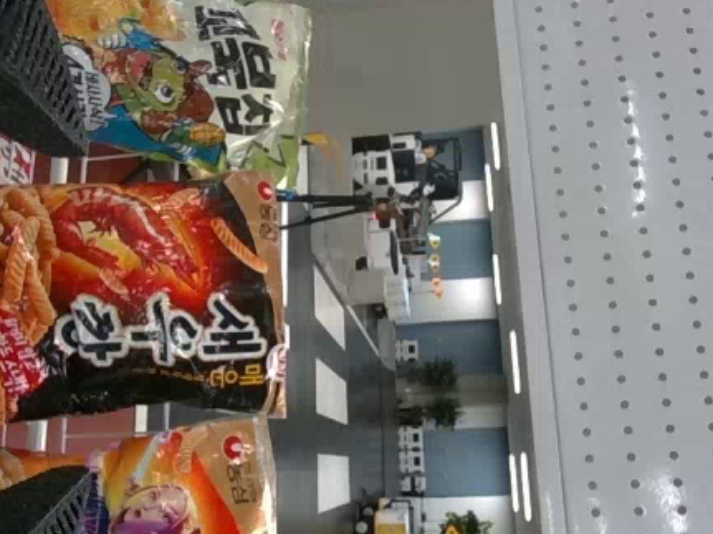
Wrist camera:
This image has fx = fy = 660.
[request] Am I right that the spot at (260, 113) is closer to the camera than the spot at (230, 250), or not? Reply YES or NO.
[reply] NO
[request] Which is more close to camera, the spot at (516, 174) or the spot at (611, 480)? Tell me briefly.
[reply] The nearer one is the spot at (611, 480).
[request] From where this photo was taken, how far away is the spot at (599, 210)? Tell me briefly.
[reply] It's about 17.2 in away.
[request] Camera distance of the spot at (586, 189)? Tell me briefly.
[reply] Around 17.3 in.
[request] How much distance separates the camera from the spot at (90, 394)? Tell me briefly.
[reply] It's about 15.2 in away.
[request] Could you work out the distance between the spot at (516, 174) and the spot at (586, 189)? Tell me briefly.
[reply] Approximately 1.8 in.
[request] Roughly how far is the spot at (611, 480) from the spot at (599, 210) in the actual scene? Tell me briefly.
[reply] Just about 6.8 in.
